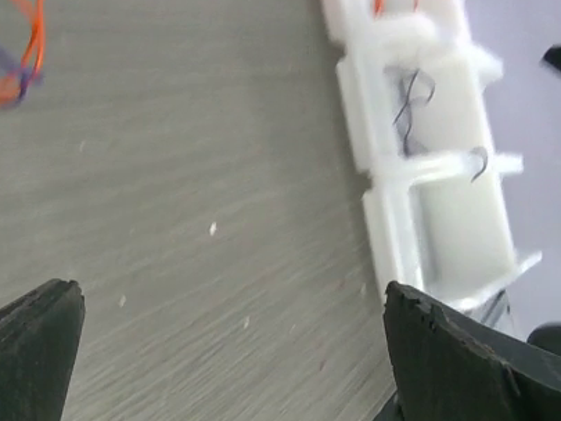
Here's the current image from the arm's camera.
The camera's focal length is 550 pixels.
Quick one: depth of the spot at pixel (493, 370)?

~3.4 in

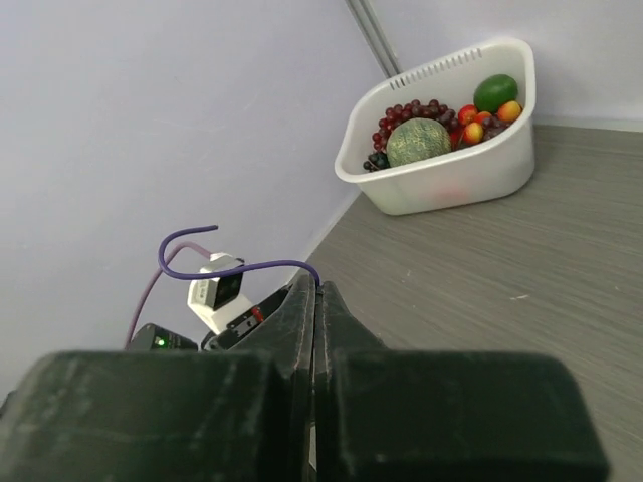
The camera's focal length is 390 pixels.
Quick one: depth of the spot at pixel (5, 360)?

~25.8 in

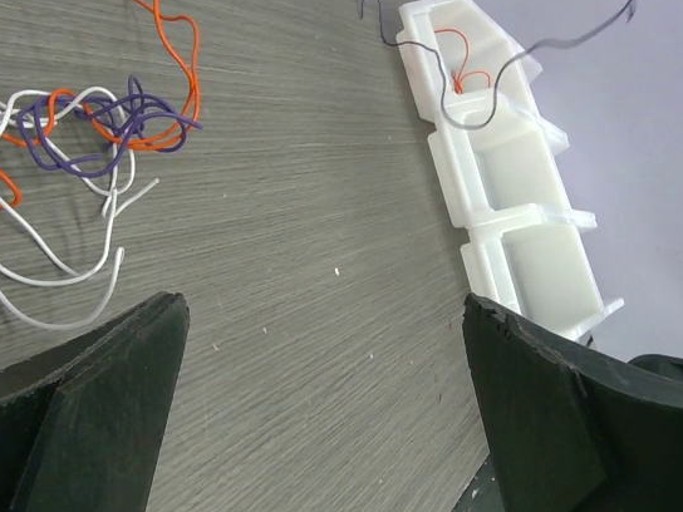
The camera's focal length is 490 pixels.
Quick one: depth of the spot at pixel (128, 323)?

~4.4 in

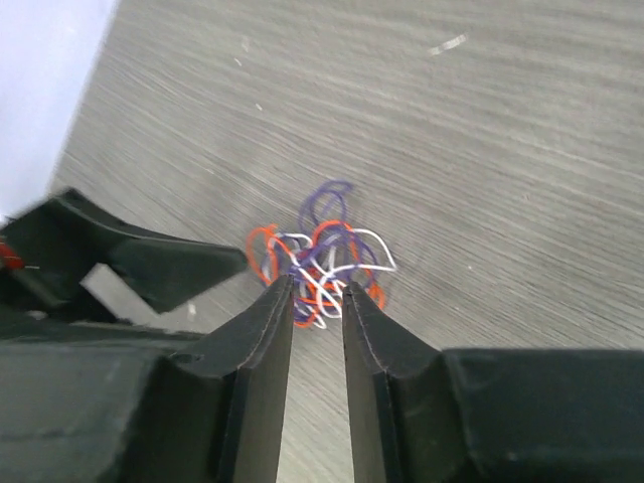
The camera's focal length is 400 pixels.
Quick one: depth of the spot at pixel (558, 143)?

~8.5 in

